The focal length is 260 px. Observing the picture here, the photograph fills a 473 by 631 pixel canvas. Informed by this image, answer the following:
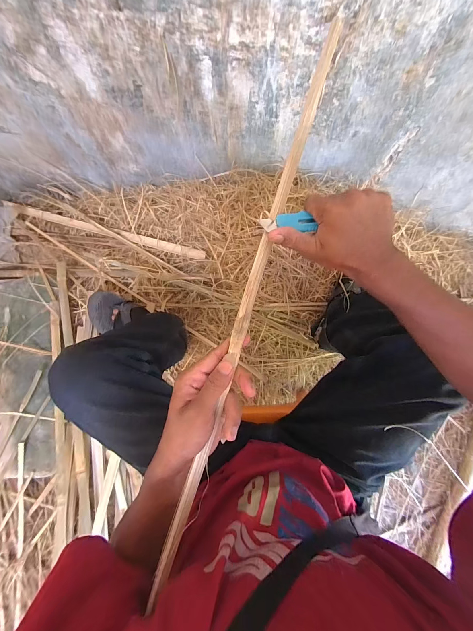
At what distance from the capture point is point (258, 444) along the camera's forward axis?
0.48 meters

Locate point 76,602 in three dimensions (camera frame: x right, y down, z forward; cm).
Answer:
(-15.5, 27.7, 25.5)

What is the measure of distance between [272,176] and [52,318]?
75.1cm

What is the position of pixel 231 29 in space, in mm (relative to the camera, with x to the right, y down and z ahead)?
(-8, -447, 412)

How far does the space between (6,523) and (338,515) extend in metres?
0.90

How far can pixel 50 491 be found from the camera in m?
0.77

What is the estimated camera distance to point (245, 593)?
224mm

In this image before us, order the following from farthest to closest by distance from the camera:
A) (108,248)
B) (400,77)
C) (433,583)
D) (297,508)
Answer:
(108,248)
(400,77)
(297,508)
(433,583)

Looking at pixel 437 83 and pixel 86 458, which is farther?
pixel 86 458

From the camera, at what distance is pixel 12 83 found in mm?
548

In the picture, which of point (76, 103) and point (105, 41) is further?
point (76, 103)

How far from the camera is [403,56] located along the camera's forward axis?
41.7 centimetres

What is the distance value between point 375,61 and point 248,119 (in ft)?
0.79

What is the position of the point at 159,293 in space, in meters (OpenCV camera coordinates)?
(-0.245, -0.071, 0.843)

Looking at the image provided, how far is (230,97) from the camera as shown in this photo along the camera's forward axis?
522 mm

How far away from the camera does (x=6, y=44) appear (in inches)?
18.50

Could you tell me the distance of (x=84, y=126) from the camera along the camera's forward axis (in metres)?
0.64

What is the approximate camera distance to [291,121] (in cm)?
55.5

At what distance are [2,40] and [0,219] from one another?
0.63 metres

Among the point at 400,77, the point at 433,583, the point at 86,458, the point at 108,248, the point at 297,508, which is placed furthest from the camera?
the point at 108,248

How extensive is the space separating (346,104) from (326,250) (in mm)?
416

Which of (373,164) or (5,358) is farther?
(5,358)

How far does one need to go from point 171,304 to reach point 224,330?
196 millimetres
